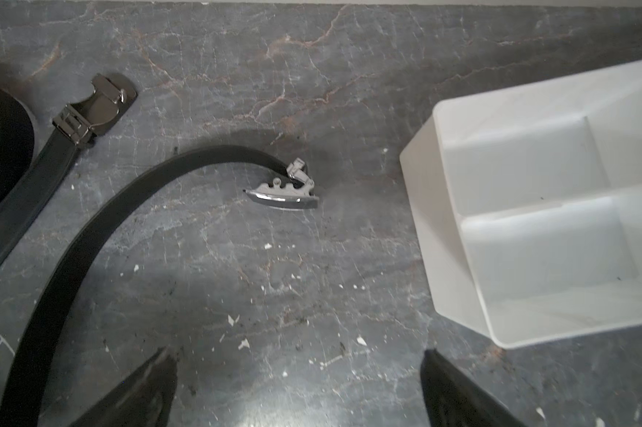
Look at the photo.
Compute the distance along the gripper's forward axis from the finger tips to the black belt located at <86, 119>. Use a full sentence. Projected onto the approach axis, the distance from the fingertips to the black belt located at <86, 119> comes to 8.4 inches.
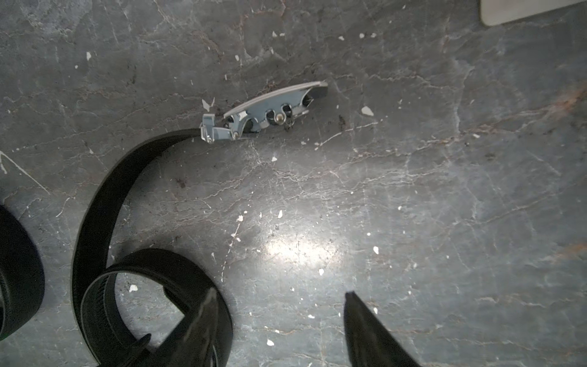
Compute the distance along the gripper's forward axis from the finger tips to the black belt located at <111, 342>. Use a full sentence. Projected onto the approach axis, the distance from the fingertips to the black belt located at <111, 342> comes to 2.6 inches.
